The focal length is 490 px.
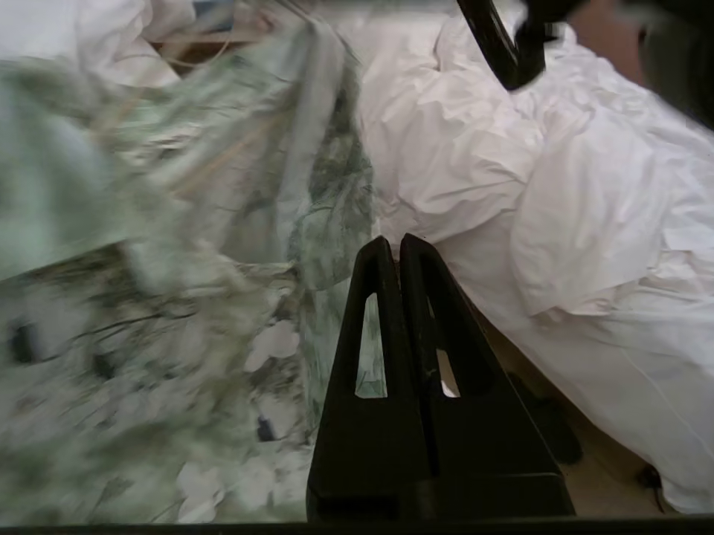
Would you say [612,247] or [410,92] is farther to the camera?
[410,92]

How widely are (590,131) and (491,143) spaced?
0.196m

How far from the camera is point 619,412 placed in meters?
0.923

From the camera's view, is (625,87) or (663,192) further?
(625,87)

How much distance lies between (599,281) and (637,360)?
0.533 ft

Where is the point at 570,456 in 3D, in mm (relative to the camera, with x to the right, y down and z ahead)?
(531, 471, 1196)

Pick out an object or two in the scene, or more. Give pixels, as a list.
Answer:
- shirt (137, 334)

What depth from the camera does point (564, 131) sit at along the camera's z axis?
37.84 inches

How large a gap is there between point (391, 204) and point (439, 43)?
43.3 centimetres

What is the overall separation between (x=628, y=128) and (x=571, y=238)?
307 mm

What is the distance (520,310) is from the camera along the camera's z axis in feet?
3.372

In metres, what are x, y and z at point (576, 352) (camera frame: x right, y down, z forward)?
(0.439, 0.170, 0.966)

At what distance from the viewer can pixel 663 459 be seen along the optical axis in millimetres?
880

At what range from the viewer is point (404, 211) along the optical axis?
1054mm

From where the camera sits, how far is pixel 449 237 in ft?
3.347

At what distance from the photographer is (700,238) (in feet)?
2.940

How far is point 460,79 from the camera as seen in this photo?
1082 mm
